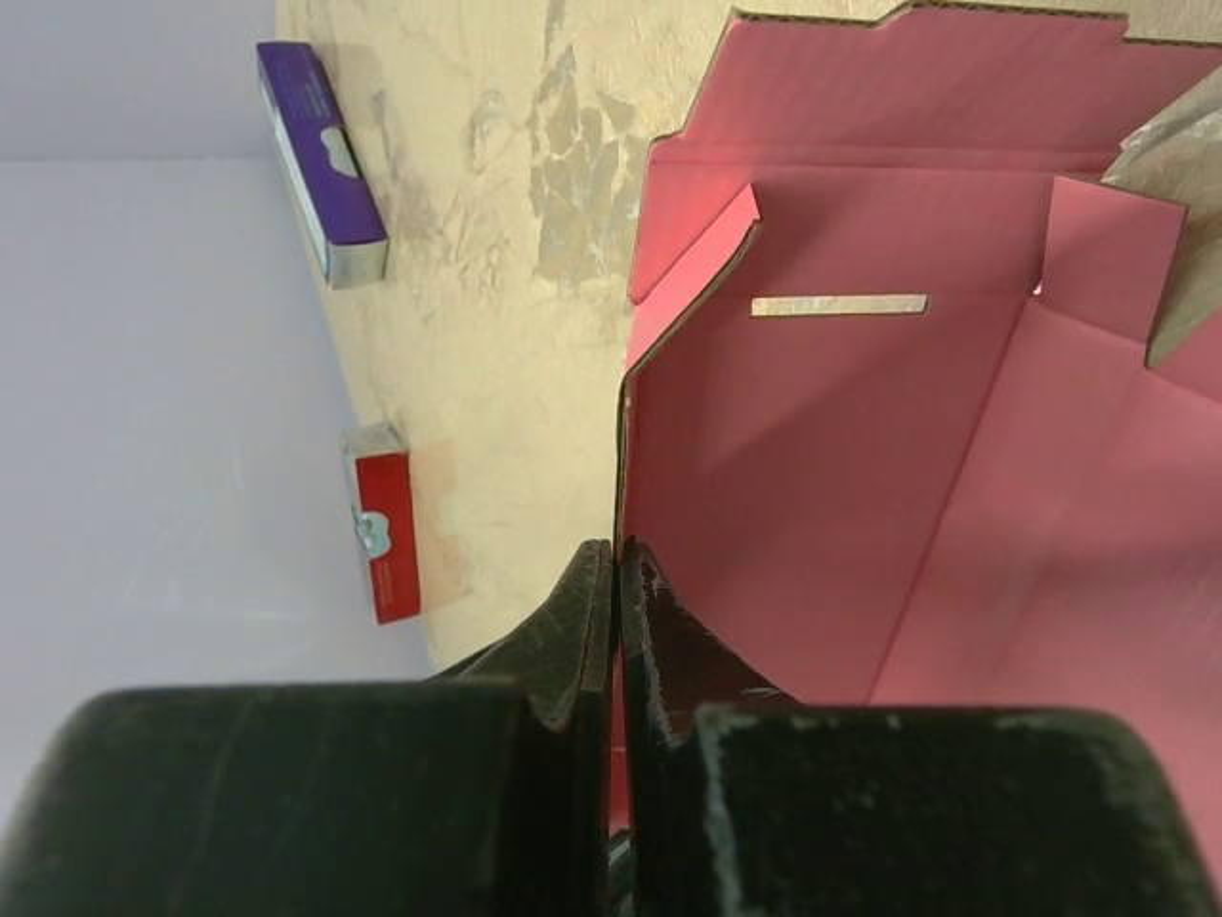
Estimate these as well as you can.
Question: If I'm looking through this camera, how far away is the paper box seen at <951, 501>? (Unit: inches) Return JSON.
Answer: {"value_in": 6.7}

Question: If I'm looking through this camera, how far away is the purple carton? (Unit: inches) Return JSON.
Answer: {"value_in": 19.8}

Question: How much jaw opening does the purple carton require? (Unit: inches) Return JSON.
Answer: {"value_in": 1.9}

